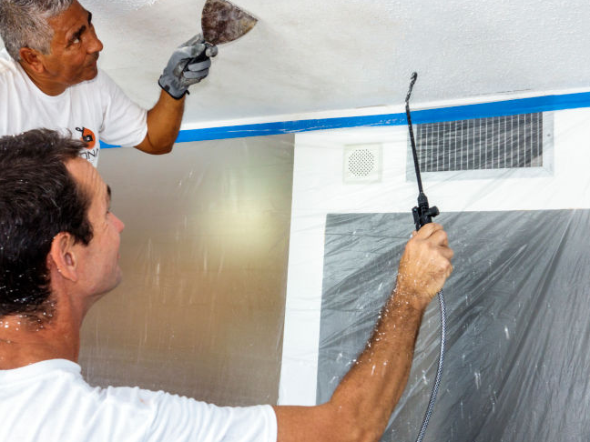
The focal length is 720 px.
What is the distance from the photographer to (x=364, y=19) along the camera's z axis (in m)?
1.75

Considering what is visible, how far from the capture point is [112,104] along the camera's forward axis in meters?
1.92

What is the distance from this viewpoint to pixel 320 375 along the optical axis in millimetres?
2123

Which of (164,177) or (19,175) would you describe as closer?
(19,175)

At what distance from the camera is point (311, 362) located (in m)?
2.14

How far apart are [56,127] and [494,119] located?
3.89 ft

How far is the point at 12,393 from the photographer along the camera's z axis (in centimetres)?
98

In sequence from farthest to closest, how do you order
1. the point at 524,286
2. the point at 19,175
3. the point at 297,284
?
the point at 297,284 > the point at 524,286 > the point at 19,175

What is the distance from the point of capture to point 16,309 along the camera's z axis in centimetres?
106

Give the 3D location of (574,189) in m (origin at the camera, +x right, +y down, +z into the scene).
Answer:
(0.73, -0.08, 1.90)

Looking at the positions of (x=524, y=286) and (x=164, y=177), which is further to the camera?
(x=164, y=177)

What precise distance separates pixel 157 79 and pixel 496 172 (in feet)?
3.49

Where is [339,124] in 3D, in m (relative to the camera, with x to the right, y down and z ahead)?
(0.14, -0.31, 2.30)

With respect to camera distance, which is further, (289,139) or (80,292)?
(289,139)

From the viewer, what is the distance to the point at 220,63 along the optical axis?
6.81ft

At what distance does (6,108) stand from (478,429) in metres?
1.38

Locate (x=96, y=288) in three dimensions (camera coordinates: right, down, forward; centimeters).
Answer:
(-31, 11, 114)

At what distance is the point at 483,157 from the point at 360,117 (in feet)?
1.42

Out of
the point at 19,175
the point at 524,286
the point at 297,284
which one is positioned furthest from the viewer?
the point at 297,284

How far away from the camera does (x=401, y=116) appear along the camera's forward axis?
2.21m

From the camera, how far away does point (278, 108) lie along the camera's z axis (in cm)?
238

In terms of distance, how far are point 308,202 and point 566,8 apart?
98cm

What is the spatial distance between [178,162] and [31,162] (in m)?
1.49
